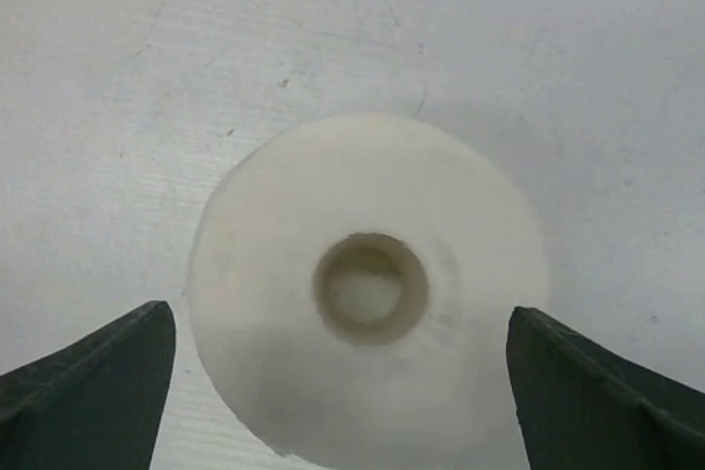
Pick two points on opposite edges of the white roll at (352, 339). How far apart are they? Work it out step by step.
True size ≈ 10.8 cm
Edges: (320, 463), (410, 119)
Size in the image = √((410 − 320)² + (463 − 119)²) = 356 px
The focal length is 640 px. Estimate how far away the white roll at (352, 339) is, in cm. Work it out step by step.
Distance = focal length × true size ÷ size in the image = 640 × 10.8 ÷ 356 = 19.4 cm
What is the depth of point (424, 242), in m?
0.195
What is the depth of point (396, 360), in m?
0.193
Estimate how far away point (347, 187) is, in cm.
19.6
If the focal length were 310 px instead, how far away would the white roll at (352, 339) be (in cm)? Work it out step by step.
Distance = focal length × true size ÷ size in the image = 310 × 10.8 ÷ 356 = 9.4 cm
